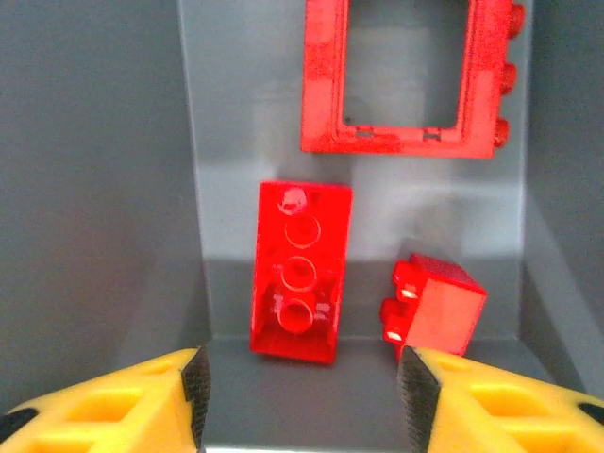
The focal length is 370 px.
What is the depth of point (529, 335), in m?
0.14
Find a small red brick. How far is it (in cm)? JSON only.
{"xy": [434, 311], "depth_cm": 11.8}
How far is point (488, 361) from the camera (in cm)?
13.7
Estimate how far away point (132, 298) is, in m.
0.11
